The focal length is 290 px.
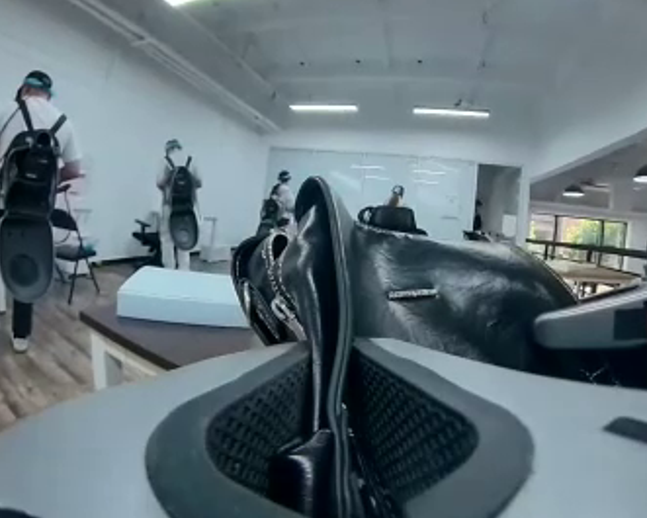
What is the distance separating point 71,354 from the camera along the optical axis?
4.879 ft

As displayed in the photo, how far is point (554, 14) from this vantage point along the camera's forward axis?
221.7 cm

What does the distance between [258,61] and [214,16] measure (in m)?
1.454

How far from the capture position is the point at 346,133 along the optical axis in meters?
5.681

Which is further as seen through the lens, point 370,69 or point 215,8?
point 370,69

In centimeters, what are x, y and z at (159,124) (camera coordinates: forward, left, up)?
(362.5, 239.1, 184.4)

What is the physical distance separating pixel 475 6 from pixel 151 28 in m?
4.159

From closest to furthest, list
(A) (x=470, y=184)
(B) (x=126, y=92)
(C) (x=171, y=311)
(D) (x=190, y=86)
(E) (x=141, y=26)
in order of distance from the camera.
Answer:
(C) (x=171, y=311)
(E) (x=141, y=26)
(B) (x=126, y=92)
(D) (x=190, y=86)
(A) (x=470, y=184)

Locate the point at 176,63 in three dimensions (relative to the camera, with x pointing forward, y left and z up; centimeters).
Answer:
(316.3, 201.7, 253.3)

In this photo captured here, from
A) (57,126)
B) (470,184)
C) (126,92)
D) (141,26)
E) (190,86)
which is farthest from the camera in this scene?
(470,184)

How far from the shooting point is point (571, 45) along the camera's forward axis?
2667 millimetres

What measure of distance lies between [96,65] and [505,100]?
676.9cm

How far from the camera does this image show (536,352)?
17.4 centimetres

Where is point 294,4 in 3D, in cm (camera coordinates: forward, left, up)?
(300.1, 42.0, 333.4)

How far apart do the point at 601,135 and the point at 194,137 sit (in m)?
5.807

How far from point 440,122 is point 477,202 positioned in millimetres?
1767

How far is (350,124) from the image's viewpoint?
5.637 meters

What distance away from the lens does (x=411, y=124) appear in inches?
209.13

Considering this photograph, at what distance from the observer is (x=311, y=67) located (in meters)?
4.739

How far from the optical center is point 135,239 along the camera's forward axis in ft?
12.143

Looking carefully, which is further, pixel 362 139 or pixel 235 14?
pixel 362 139

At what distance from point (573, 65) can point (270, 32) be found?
4.654 metres
